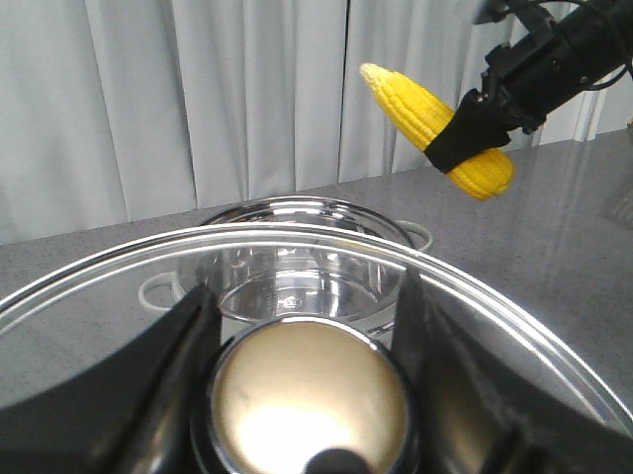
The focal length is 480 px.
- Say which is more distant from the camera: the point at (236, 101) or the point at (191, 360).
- the point at (236, 101)
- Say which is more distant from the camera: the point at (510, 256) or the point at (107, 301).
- the point at (510, 256)
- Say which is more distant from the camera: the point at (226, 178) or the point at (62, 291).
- the point at (226, 178)
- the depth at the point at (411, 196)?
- 0.915 m
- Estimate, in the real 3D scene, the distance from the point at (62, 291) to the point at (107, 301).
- 0.480 m
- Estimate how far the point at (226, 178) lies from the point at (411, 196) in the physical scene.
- 0.346 m
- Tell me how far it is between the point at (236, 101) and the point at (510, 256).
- 0.496 m
